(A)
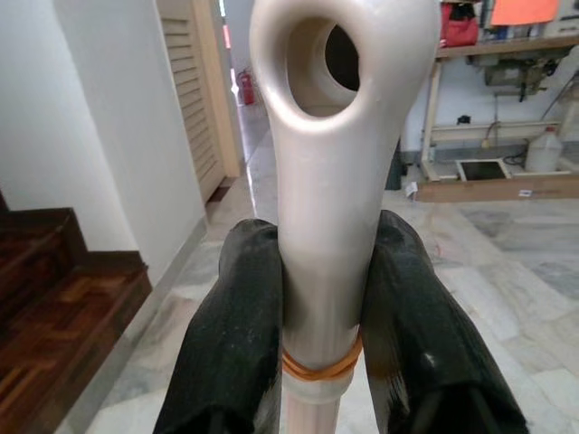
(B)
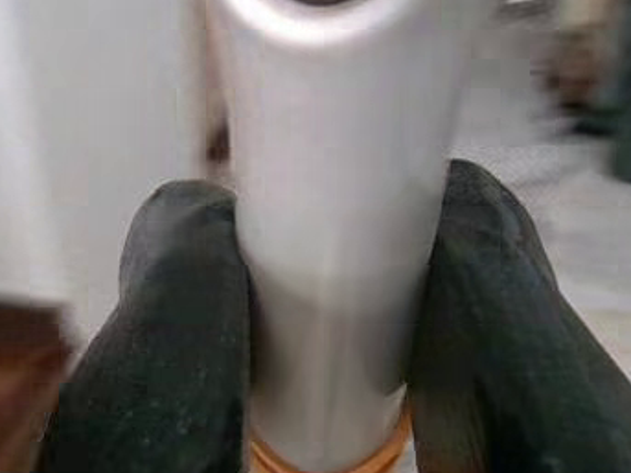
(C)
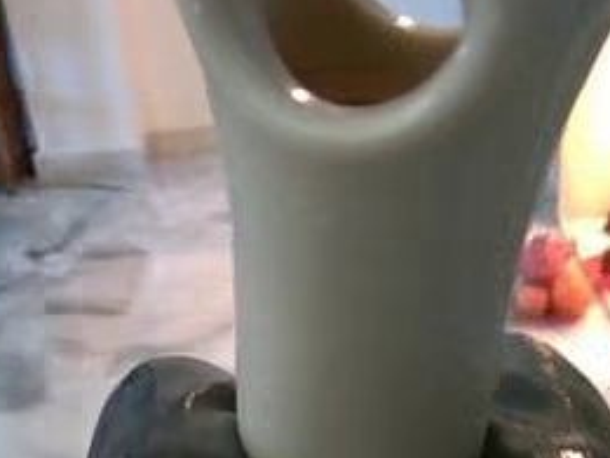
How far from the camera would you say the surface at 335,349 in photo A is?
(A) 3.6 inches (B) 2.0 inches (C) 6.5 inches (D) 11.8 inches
(A) 3.6 inches

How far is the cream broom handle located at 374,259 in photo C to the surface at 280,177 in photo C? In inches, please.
0.3 inches

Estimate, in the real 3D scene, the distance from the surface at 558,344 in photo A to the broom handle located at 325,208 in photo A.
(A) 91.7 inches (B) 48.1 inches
(B) 48.1 inches

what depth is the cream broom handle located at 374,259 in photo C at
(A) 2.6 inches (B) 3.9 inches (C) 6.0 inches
(A) 2.6 inches

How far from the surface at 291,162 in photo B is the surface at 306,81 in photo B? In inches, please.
0.3 inches

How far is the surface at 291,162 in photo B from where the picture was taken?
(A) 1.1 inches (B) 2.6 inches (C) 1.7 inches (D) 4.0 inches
(B) 2.6 inches

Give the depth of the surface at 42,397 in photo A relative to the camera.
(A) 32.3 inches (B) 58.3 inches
(A) 32.3 inches

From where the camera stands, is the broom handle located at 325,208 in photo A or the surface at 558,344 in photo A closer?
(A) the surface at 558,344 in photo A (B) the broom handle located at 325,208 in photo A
(B) the broom handle located at 325,208 in photo A

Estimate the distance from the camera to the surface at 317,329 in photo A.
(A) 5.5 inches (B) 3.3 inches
(B) 3.3 inches

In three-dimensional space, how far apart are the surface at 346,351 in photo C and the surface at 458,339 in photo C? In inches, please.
0.3 inches

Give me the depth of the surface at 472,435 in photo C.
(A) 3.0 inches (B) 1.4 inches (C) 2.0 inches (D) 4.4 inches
(A) 3.0 inches

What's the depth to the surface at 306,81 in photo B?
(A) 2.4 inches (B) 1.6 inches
(A) 2.4 inches

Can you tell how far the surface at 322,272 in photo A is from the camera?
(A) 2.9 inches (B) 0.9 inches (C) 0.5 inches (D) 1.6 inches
(A) 2.9 inches

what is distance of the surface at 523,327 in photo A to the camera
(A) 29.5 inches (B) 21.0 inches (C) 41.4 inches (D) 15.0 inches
(C) 41.4 inches

